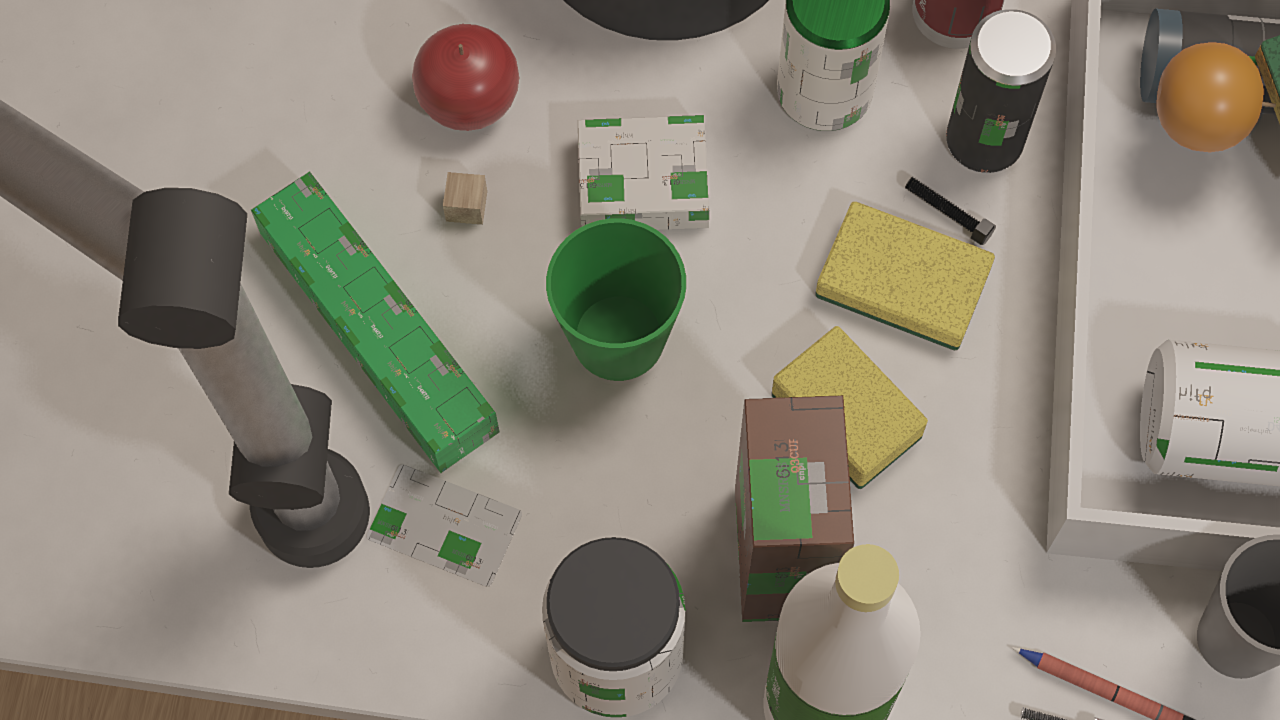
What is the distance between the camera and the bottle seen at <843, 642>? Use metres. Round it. That's 1.1m.
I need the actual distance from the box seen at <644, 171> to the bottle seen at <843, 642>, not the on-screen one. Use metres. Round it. Straight line: 0.4m.
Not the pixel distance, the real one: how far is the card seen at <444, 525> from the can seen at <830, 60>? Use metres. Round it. I get 0.4m.
